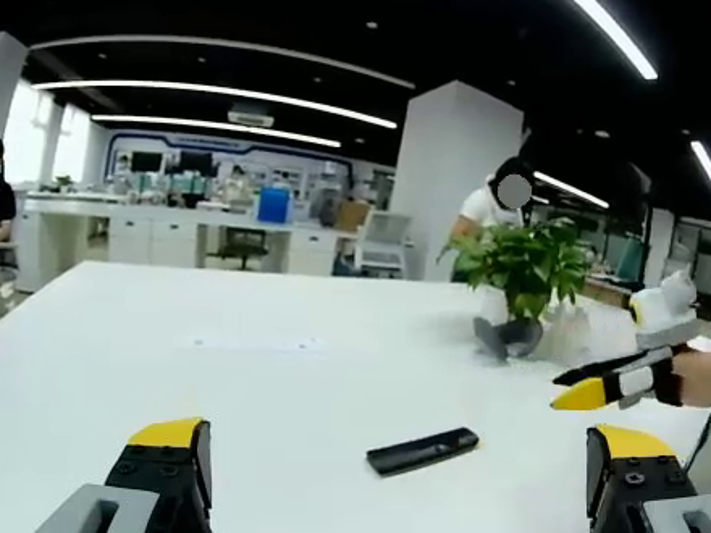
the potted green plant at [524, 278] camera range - 0.7 meters
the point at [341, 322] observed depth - 0.8 meters
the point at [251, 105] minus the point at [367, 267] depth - 2.0 meters
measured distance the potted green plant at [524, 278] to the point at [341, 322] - 0.4 meters
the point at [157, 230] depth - 2.2 meters
